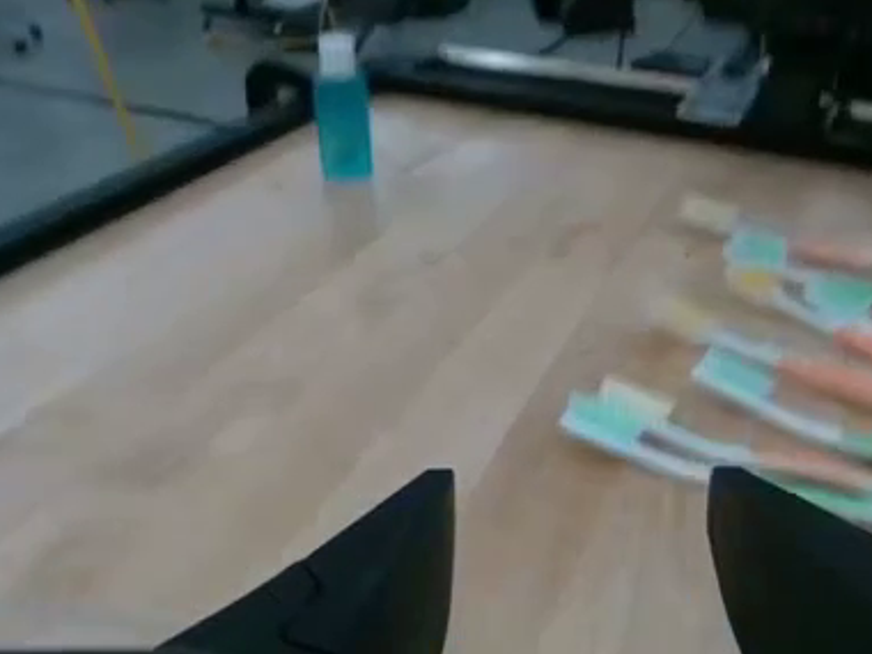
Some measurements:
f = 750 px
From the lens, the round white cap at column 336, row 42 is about 0.477 m away.
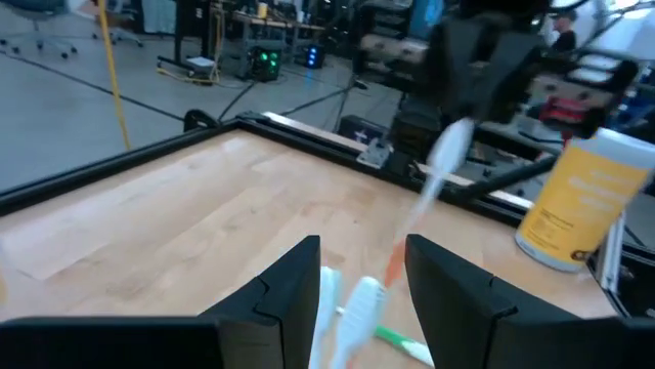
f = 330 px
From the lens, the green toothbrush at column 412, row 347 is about 0.324 m away.
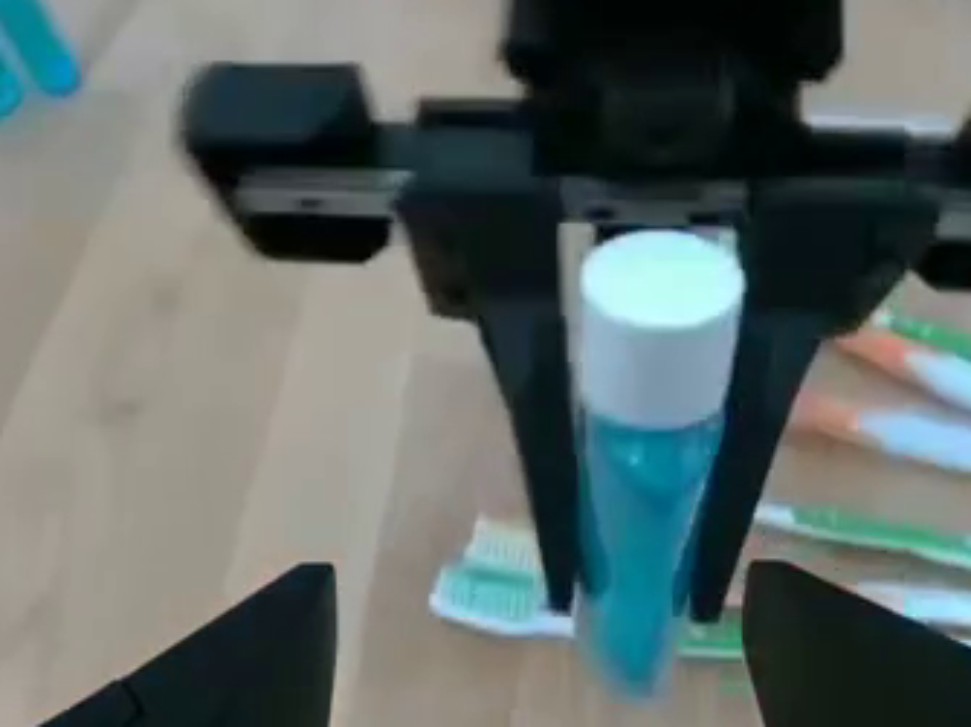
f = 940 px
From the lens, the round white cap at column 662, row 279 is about 0.128 m away.
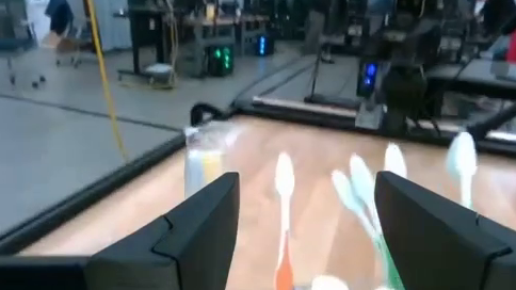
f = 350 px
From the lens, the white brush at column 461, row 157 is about 0.237 m away.
